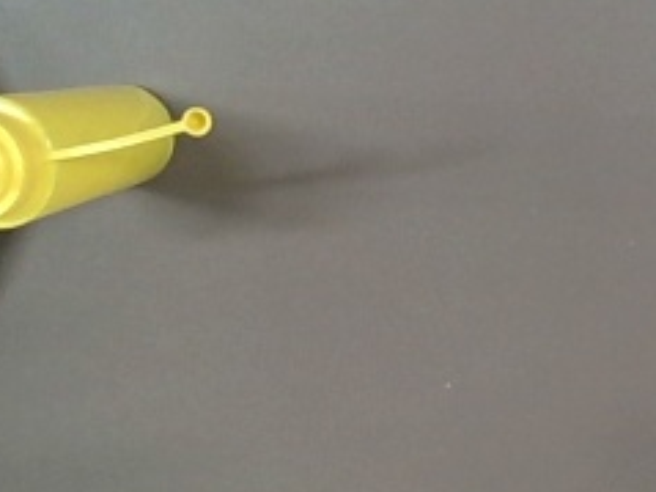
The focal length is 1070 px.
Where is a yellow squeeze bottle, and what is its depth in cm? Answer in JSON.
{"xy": [15, 158], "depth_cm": 37.1}
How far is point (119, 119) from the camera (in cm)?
44.8
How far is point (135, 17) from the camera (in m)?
0.501
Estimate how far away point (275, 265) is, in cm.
52.0
